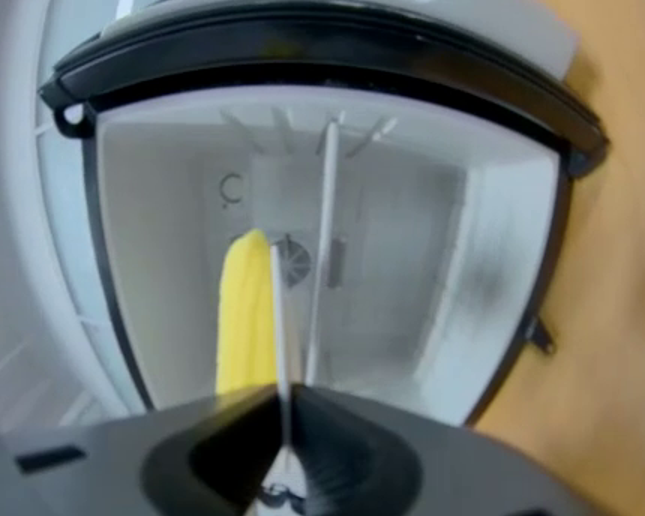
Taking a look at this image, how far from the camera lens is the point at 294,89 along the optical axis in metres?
0.128

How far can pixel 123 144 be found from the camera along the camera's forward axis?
14.0 centimetres

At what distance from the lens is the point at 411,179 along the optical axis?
34.3cm

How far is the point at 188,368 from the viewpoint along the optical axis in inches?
10.43

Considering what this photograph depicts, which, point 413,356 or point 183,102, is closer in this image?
point 183,102

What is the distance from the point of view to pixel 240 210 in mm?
340

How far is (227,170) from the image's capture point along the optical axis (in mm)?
319

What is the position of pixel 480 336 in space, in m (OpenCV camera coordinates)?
(0.199, 0.092, 0.248)

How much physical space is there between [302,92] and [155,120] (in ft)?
0.374

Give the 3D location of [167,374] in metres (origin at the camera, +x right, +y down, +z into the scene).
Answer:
(-0.191, 0.145, 0.218)

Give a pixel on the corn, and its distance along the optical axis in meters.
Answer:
[242,312], 0.125 meters

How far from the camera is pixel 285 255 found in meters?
0.358

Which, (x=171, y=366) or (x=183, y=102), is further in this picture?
(x=171, y=366)

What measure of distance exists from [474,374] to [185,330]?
38.8 cm

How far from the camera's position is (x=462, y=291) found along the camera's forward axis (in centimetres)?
29.1

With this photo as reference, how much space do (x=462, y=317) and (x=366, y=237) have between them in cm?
18.4

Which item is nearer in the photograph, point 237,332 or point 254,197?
point 237,332

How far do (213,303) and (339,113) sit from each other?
13.75 inches

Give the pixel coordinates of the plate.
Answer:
[279,312]
